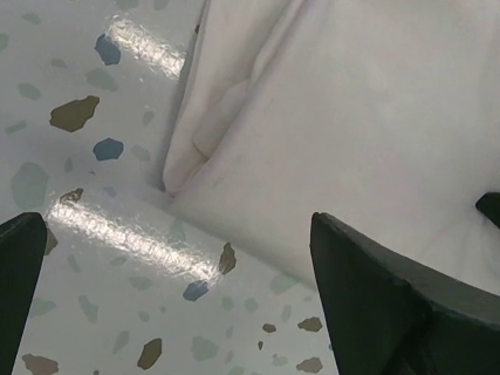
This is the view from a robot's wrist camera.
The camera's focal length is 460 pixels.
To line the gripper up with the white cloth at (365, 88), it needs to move 4.2 in right.
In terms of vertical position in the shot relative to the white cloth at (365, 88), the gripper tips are further down.
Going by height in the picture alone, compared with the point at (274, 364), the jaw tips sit higher.
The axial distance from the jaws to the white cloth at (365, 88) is 4.8 in.
